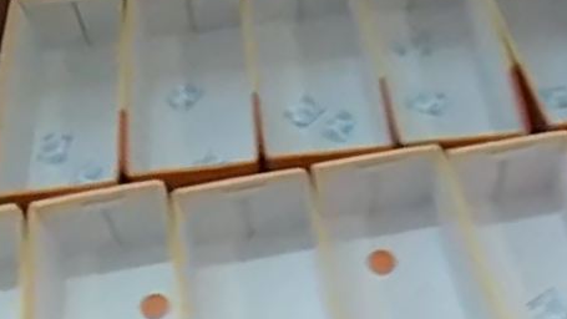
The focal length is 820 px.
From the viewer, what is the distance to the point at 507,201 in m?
0.835

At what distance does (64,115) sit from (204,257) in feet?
0.795

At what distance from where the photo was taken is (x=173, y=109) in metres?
0.919

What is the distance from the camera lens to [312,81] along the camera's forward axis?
3.031ft

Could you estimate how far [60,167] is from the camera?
88.0 centimetres

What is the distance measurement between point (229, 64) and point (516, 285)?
0.400 meters

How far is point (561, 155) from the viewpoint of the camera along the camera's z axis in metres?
0.768

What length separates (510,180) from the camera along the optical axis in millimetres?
818

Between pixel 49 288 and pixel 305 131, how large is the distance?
305 mm

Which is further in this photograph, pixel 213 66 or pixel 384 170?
pixel 213 66

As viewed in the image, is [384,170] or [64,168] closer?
[384,170]

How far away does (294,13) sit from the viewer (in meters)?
0.961

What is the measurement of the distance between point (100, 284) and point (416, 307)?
0.299m

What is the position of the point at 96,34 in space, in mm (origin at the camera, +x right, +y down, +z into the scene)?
(-219, -147, 966)

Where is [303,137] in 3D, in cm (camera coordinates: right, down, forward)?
(2.1, -2.3, 86.8)

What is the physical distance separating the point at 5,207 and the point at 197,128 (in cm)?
23.2

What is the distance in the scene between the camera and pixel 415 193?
81.7cm

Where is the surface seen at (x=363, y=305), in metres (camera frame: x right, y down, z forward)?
(0.075, 0.137, 0.766)

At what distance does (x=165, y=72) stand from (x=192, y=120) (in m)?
0.070

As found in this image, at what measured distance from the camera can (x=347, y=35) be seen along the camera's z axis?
3.114 ft

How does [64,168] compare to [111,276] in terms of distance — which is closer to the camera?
[111,276]
